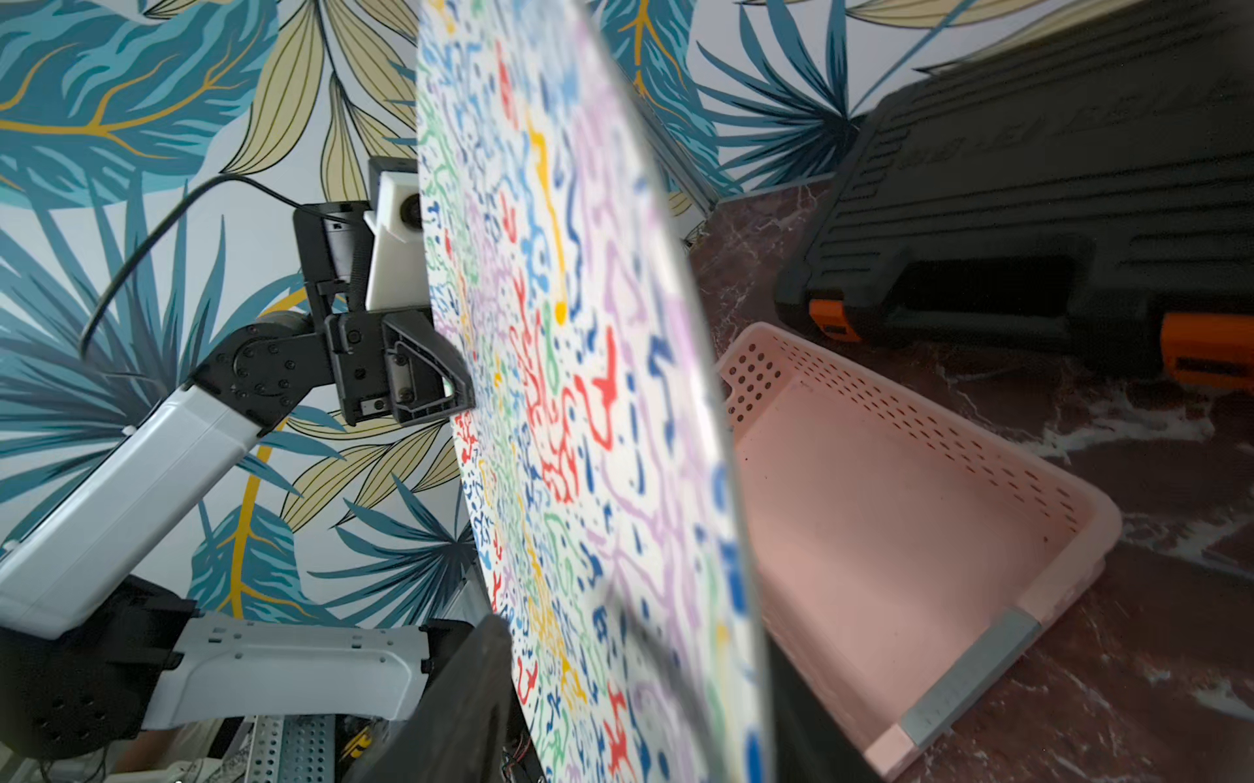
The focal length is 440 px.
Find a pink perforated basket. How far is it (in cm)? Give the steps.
Location: (929, 542)
Endpoints: (720, 362), (1016, 658)
Size in the image = √((1016 − 720)² + (658 − 362)²) = 419 px
Real size ≈ 29.8 cm
Depth = focal length × real size / size in the image = 440 × 29.8 / 419 = 31.3 cm
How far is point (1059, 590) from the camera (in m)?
0.205
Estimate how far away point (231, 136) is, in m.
0.533
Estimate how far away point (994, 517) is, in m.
0.300
